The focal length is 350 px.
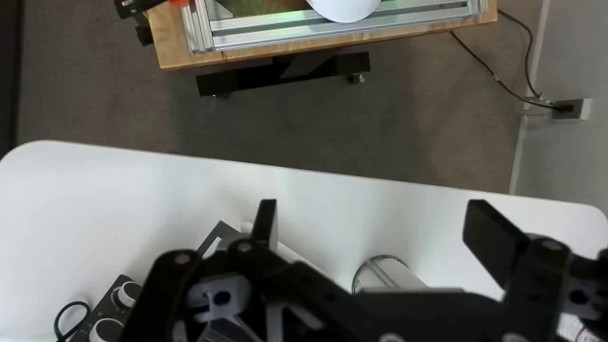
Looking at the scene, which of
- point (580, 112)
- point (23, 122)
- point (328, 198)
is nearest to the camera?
point (328, 198)

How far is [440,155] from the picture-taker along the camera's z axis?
60.60 inches

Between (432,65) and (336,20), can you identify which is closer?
(336,20)

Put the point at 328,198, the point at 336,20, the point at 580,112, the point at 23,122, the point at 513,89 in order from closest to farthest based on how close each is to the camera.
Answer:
the point at 336,20 → the point at 328,198 → the point at 23,122 → the point at 580,112 → the point at 513,89

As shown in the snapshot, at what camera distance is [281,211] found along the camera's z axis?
63.3 centimetres

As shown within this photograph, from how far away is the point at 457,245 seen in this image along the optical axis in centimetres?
70.7

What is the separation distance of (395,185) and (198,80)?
83.7 cm

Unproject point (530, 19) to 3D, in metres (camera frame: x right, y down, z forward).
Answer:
(0.989, -0.677, 1.538)

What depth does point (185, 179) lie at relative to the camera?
59.4 cm

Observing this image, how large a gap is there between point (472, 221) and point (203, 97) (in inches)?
50.94

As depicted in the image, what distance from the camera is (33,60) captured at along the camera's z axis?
1205 millimetres

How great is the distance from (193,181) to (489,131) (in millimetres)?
1423

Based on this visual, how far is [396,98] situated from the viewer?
4.789 ft

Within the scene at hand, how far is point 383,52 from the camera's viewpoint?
142.0 centimetres

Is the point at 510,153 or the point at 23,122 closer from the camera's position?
the point at 23,122

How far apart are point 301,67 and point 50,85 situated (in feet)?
3.04

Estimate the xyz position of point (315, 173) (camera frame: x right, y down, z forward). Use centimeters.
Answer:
(1.7, 0.1, 63.4)

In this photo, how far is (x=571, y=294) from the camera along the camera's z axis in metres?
0.11

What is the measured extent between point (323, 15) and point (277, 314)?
0.54 m

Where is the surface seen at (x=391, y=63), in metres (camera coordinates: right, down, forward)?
(0.351, -0.450, 1.434)

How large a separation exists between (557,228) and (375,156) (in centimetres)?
79.4

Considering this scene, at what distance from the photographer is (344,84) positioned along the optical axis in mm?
1409

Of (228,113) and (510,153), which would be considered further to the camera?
(510,153)
